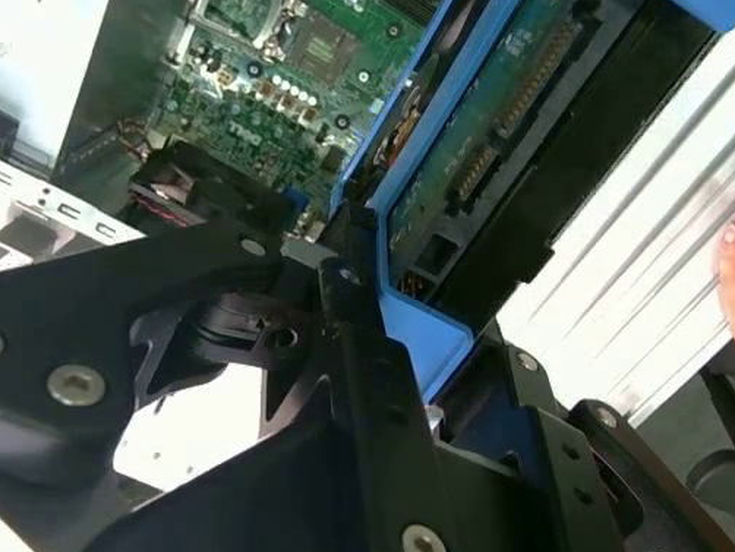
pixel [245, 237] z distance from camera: 0.110 m.
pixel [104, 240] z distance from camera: 0.330 m.
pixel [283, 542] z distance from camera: 0.063 m.
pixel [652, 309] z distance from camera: 0.533 m.
